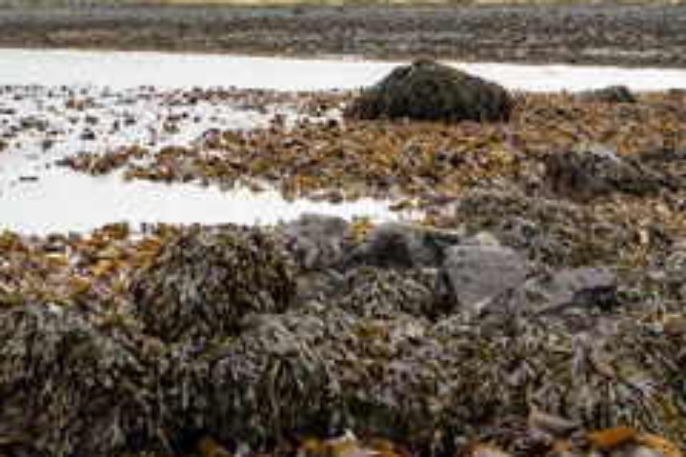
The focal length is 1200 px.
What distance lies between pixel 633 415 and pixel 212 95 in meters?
13.1

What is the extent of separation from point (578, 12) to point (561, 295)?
1623 inches

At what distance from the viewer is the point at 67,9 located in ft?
179

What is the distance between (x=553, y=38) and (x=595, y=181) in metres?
23.0

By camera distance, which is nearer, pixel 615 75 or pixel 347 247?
pixel 347 247

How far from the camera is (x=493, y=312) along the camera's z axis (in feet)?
15.4

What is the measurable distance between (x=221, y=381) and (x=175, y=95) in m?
13.0

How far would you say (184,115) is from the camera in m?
14.1

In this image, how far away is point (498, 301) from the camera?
4.79m

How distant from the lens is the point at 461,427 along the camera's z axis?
13.5ft

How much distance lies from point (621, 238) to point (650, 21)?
1290 inches

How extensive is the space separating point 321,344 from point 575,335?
883 millimetres

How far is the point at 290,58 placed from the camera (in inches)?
997

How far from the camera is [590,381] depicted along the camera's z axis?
4.08 m

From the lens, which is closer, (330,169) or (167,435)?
(167,435)

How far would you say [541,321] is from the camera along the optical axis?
456cm

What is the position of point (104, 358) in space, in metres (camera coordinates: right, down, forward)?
(-0.82, 0.45, 4.09)

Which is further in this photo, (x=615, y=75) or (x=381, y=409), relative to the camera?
(x=615, y=75)

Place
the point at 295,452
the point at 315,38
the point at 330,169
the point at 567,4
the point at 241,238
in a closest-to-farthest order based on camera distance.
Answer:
the point at 295,452
the point at 241,238
the point at 330,169
the point at 315,38
the point at 567,4

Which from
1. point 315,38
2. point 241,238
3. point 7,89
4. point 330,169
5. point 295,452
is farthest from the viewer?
point 315,38

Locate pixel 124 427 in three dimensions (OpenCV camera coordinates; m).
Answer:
(-0.73, 0.66, 3.98)

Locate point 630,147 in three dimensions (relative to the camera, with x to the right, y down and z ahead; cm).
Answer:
(237, -69, 1036)

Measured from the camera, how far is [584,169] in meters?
8.44
